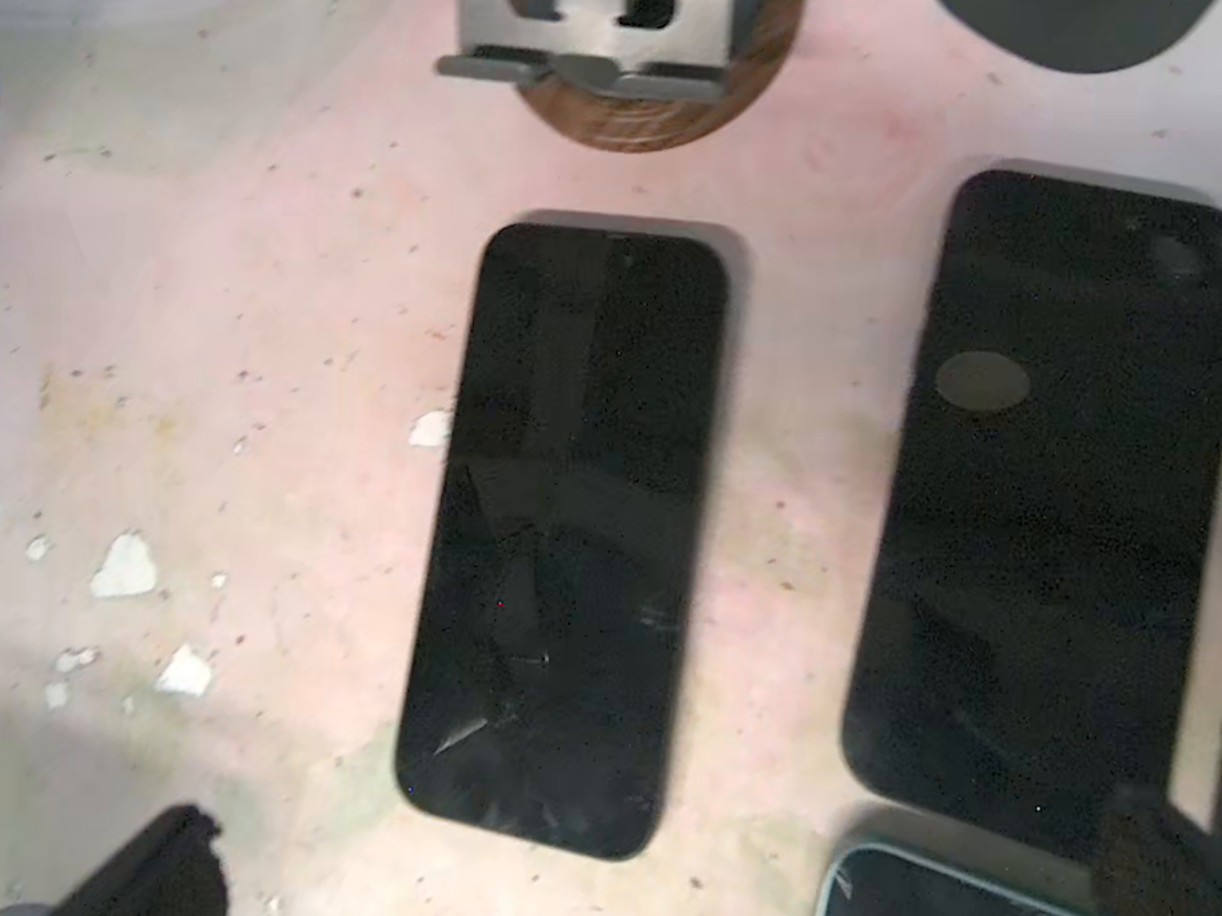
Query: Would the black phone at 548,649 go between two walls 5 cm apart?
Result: Nope
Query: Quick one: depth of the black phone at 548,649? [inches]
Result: Approximately 9.2 in.
